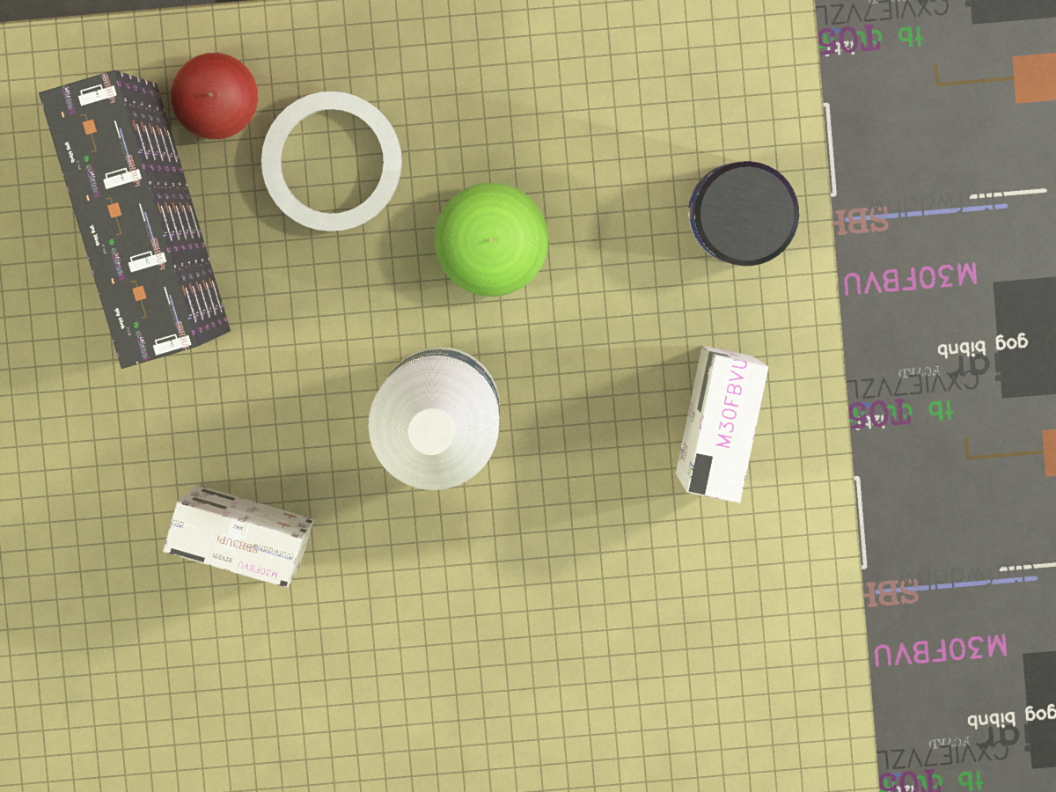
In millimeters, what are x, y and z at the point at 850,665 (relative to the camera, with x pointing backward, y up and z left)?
(-2841, -199, -238)

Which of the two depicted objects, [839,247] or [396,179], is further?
[839,247]

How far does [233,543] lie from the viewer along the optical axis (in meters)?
2.672

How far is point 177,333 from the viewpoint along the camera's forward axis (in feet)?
8.294

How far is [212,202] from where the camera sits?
282.2 cm

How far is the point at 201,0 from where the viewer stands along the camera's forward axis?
354.0 centimetres

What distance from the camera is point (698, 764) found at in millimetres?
2845

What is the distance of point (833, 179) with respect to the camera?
11.649ft

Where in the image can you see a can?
[744,213]

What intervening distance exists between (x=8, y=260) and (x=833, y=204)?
38.88 inches

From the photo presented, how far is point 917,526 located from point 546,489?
2.667 feet

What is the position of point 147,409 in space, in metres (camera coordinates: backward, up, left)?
(-2.830, -0.010, 0.279)

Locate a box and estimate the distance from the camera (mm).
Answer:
(238, 535), 2672 mm

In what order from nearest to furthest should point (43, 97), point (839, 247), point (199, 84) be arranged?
point (43, 97), point (199, 84), point (839, 247)

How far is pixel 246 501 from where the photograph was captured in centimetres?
282.0

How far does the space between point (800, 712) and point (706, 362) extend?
0.289 m

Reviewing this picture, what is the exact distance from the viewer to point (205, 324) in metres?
2.633

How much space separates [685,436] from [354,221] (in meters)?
0.287

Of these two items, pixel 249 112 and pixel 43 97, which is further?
pixel 249 112
